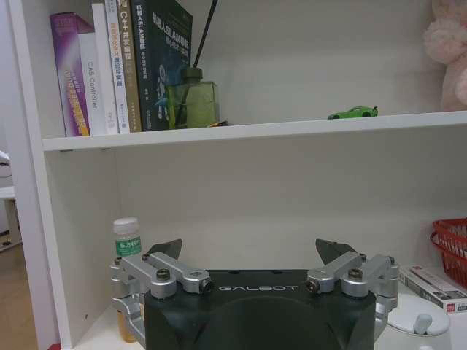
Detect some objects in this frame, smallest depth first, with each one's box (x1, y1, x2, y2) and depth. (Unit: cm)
1. white round container: [374, 294, 452, 350]; 33.3 cm
2. book: [117, 0, 142, 133]; 45.4 cm
3. book: [105, 0, 130, 133]; 46.0 cm
4. book: [50, 12, 93, 136]; 46.5 cm
5. book: [92, 1, 119, 134]; 46.7 cm
6. book: [78, 33, 107, 136]; 47.2 cm
7. white round container: [113, 217, 142, 257]; 47.3 cm
8. green toy car: [328, 106, 378, 120]; 48.7 cm
9. book: [131, 0, 193, 131]; 51.6 cm
10. green glass bottle: [167, 68, 220, 129]; 52.9 cm
11. red plastic basket: [431, 219, 467, 287]; 57.8 cm

